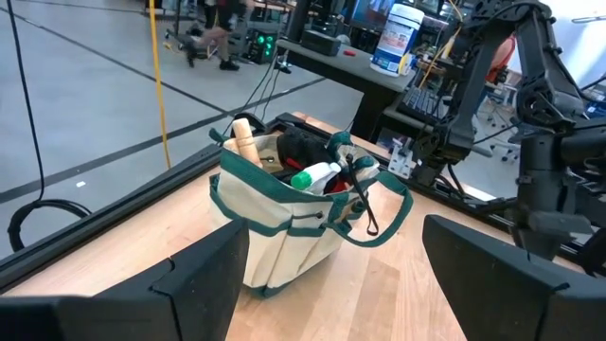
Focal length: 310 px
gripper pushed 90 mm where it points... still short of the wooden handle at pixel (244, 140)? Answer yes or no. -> Yes.
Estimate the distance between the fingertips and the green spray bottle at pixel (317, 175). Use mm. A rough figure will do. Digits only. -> 183
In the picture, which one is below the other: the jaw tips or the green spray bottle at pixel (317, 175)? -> The jaw tips.
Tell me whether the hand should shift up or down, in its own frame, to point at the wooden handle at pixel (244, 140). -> down
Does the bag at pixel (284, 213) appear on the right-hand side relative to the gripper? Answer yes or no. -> No.
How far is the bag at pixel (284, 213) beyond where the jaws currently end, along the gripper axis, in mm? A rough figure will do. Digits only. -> 155
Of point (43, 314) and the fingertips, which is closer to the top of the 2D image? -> The fingertips.
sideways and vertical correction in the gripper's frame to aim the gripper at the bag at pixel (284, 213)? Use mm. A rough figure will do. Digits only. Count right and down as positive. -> -30, 75
